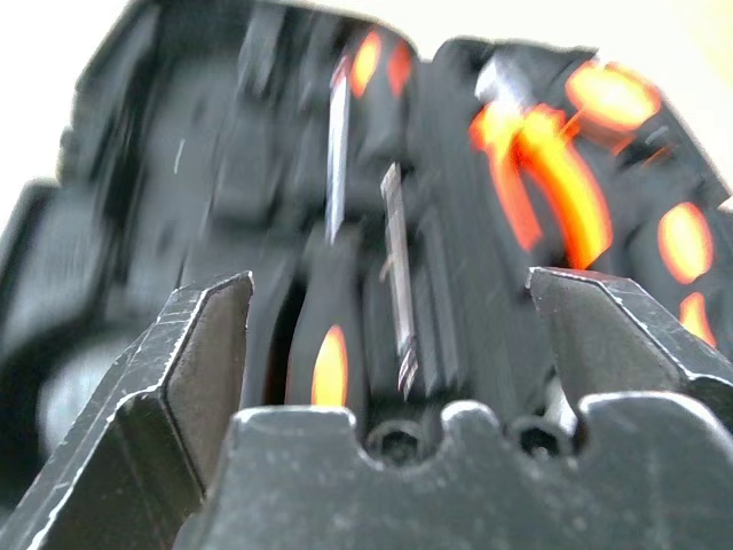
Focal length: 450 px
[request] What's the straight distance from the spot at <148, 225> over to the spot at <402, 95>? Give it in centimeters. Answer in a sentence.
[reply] They're about 12.4 cm apart.
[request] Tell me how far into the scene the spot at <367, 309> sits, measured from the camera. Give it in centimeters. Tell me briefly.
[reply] About 15.5 cm.
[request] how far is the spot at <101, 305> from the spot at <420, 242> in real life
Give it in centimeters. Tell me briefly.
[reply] 11.2 cm or so.
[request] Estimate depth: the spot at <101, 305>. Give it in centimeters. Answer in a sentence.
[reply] It's about 14.0 cm away.
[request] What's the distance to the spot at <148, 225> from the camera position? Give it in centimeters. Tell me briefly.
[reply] Roughly 16.2 cm.
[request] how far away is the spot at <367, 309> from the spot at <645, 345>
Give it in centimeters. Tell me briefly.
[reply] Best guess: 10.0 cm.
